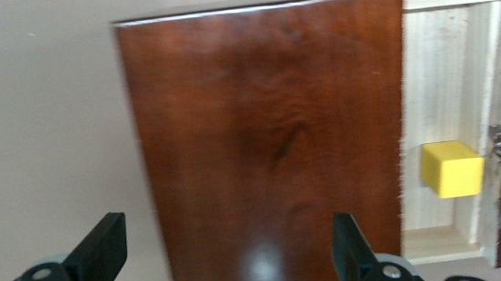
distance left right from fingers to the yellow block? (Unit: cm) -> 24 right
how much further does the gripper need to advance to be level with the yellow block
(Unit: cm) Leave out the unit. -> 23
